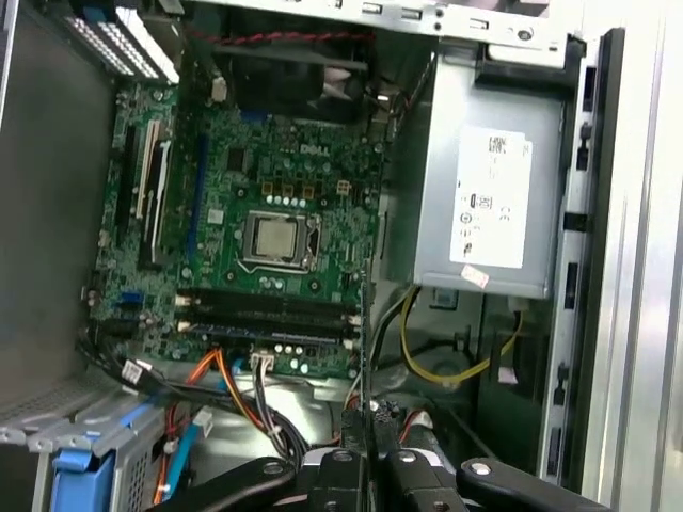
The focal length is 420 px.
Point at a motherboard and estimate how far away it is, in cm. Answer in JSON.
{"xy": [238, 234], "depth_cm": 37.4}
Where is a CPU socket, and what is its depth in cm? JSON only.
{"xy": [281, 240], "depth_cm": 37.4}
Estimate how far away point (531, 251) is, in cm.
24.4
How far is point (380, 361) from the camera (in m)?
0.39
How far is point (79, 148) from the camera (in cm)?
33.6
